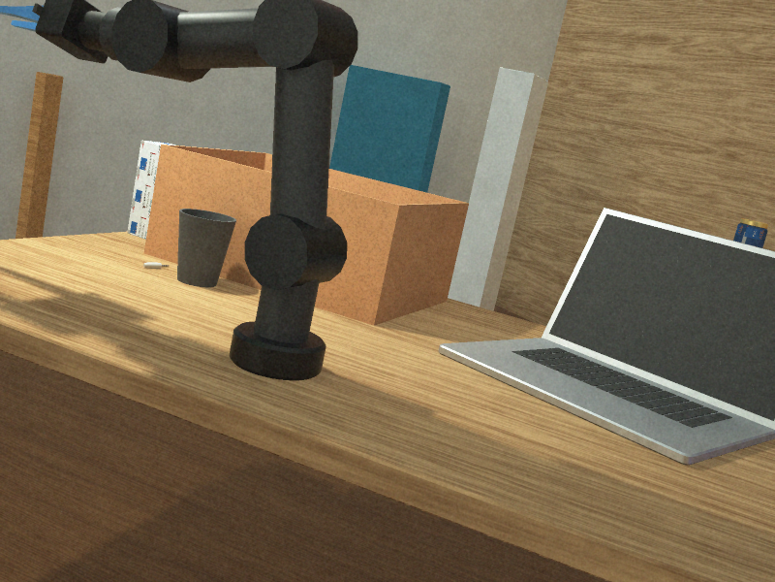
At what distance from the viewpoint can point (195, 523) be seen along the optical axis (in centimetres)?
199.9

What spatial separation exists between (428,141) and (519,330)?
284.3cm

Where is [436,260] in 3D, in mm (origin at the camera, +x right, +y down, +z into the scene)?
(77, -48, 1380)

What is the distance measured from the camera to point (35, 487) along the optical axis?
2006 millimetres

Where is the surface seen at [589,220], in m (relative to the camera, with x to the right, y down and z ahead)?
(1.093, -0.380, 4.751)

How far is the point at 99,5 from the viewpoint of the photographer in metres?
3.728

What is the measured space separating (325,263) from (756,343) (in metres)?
0.584

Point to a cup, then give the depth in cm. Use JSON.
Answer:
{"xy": [202, 245], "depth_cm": 120.1}

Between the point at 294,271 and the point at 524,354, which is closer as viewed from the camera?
the point at 294,271

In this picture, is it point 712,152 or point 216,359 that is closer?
point 216,359

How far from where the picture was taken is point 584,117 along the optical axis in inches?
190.23

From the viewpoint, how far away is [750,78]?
13.073ft

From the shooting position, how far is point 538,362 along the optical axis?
115.0cm

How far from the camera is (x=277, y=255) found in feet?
2.897

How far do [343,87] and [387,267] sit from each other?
3.384m

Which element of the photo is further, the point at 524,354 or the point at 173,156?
the point at 173,156

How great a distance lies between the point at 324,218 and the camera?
0.906m

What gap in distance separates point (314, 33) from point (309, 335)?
318mm
